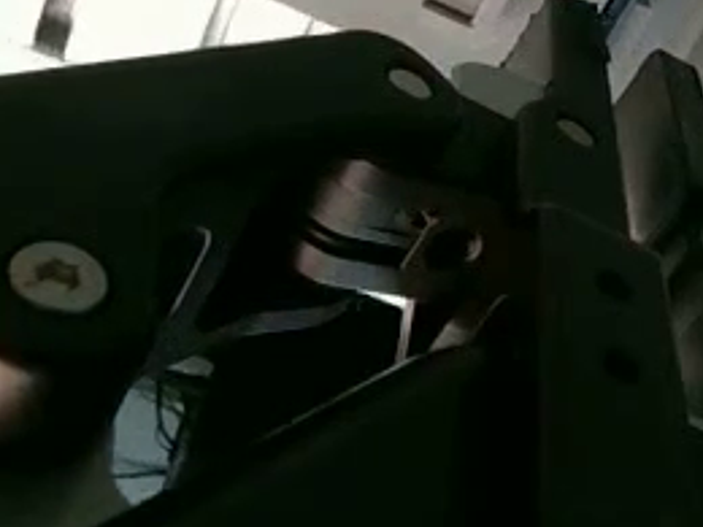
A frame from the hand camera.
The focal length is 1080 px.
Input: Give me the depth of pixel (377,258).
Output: 0.115 m.
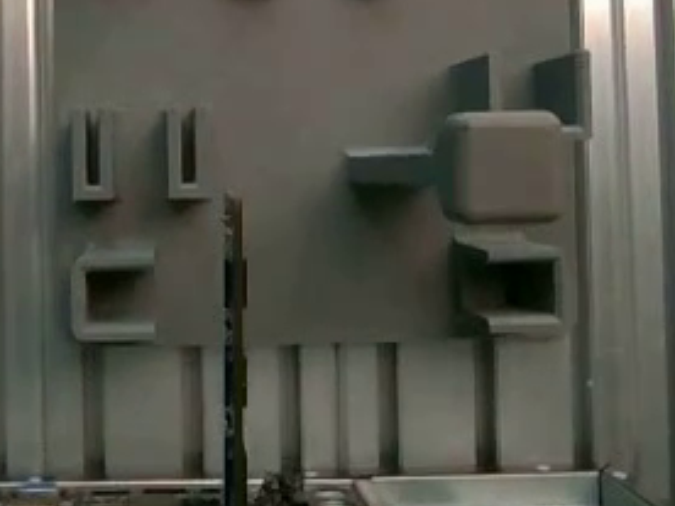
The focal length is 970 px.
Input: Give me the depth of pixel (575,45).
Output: 0.408 m.
